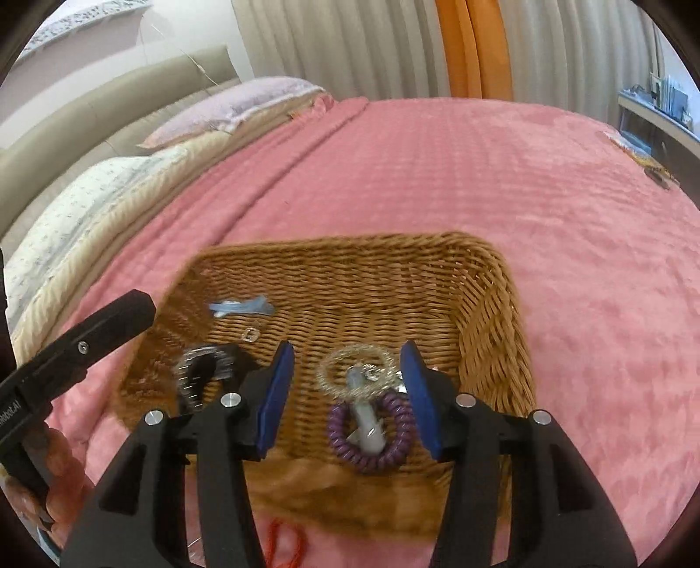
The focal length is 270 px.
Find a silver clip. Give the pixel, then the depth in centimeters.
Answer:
[365, 415], 14.5 centimeters

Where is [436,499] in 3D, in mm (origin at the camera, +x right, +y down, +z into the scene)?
(46, 114, 103)

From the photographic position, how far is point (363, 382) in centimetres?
15.7

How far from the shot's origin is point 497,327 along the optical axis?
13.6 cm

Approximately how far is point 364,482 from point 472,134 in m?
0.656

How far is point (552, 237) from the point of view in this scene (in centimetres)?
23.4

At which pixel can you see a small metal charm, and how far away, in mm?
(250, 334), 228 mm

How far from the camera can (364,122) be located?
0.719m

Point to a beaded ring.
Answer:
(355, 372)

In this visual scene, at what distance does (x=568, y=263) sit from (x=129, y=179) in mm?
751

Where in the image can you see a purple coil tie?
(371, 462)

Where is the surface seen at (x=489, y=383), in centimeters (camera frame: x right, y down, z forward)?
(7.7, 5.5, 12.7)

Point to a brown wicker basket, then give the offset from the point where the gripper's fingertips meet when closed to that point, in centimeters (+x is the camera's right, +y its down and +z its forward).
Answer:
[495, 306], offset (8.7, -2.3, 1.8)

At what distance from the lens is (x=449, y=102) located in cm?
83.3

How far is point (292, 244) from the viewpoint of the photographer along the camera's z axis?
0.219m

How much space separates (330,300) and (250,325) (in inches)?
3.13

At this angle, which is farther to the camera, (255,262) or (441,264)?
(255,262)

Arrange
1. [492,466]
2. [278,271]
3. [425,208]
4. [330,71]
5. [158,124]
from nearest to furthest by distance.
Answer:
[492,466], [278,271], [425,208], [158,124], [330,71]

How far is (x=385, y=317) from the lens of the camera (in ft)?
0.690

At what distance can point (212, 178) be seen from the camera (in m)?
0.545

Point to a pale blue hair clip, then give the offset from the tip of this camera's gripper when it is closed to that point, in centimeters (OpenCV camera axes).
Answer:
[241,306], offset (-10.6, -1.5, 11.7)

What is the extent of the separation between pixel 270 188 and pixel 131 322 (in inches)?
17.24

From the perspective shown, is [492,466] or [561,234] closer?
[492,466]
